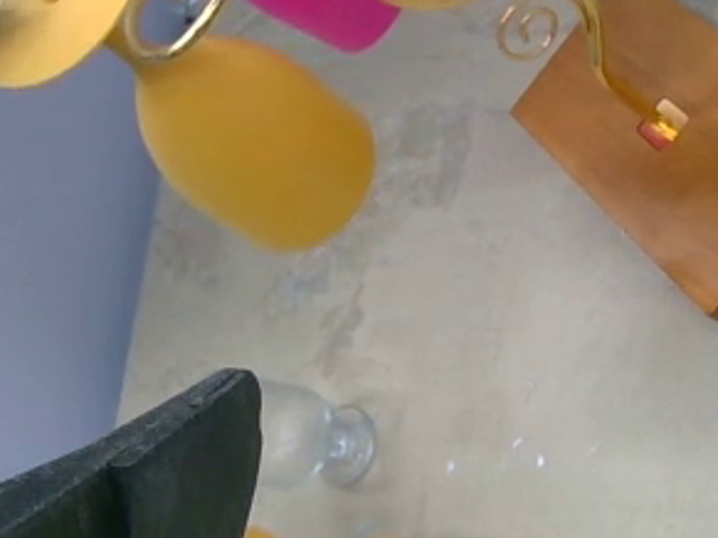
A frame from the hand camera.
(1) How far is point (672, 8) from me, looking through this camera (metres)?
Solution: 0.553 metres
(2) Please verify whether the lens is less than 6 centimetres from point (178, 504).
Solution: no
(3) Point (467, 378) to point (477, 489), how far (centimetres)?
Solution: 7.2 centimetres
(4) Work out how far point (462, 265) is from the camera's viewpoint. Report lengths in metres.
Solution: 0.654 metres
